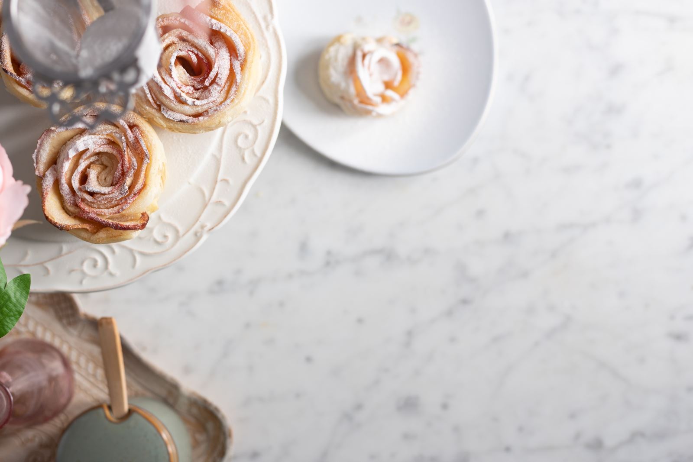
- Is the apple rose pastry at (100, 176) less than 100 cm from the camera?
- yes
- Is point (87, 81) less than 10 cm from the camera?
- no
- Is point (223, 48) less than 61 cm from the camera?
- yes
